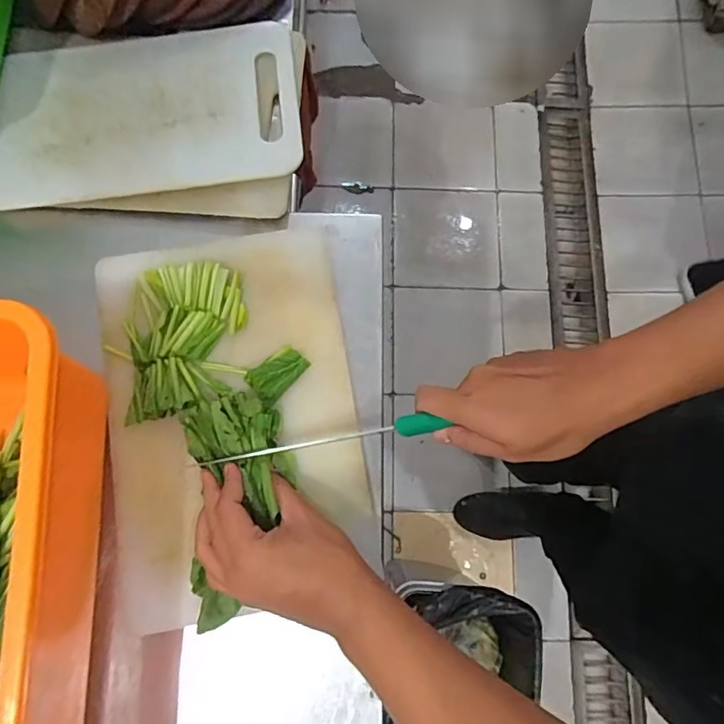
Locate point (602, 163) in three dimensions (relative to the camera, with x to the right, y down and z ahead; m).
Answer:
(0.725, -0.599, 1.563)

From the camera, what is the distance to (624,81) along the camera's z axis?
1698 millimetres

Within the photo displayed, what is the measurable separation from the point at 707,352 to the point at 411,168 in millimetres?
1274

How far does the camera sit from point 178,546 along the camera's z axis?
18.28 inches

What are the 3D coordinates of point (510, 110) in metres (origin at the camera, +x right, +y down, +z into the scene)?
(0.440, -0.746, 1.538)

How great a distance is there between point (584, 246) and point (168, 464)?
4.573 feet

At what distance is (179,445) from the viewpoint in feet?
1.589

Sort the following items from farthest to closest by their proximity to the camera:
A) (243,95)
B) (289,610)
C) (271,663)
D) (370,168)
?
1. (370,168)
2. (243,95)
3. (271,663)
4. (289,610)

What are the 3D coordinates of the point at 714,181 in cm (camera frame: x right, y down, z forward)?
(104.1, -53.1, 152.5)

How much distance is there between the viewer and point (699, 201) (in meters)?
1.524

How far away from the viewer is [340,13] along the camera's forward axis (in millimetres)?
1499

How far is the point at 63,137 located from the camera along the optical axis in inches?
21.09

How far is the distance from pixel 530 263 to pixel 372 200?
491mm

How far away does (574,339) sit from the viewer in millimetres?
1461

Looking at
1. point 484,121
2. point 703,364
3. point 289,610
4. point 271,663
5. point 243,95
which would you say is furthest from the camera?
point 484,121

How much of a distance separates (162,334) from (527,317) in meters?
1.163

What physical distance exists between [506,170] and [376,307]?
121.1 cm

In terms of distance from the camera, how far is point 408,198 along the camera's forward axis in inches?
59.02

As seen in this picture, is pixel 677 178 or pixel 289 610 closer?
pixel 289 610

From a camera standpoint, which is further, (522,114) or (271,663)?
(522,114)

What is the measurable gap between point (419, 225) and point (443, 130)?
0.291 m

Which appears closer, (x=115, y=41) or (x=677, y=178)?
(x=115, y=41)

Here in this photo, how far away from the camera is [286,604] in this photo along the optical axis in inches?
15.70
